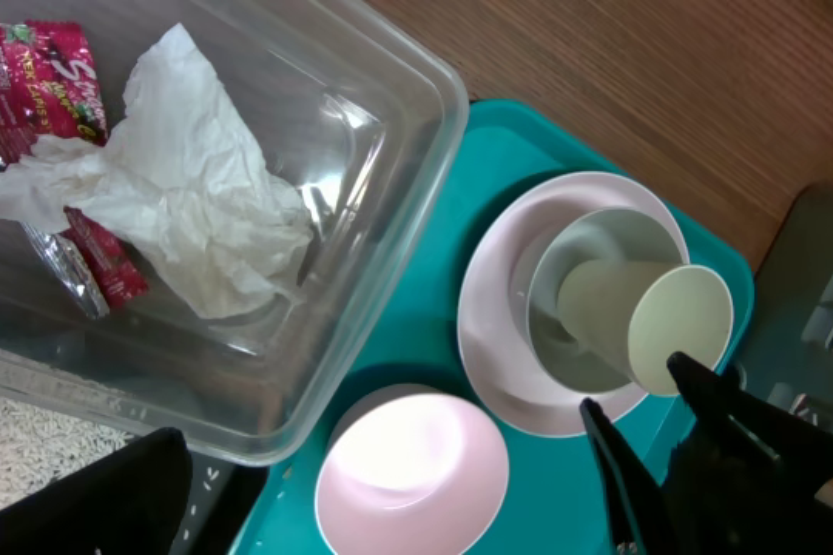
the small white bowl located at 415,469 L/R of the jaws	left
the pink plate located at 520,393 lateral side relative to the gripper	right
alignment offset from the tool axis to the red wrapper located at 20,74	18.3 cm left, then 5.7 cm up
side offset from the jaws to the white tissue located at 178,187	12.2 cm left
the white tissue located at 178,187 vert. offset from the gripper axis, wrist cam	0.6 cm up
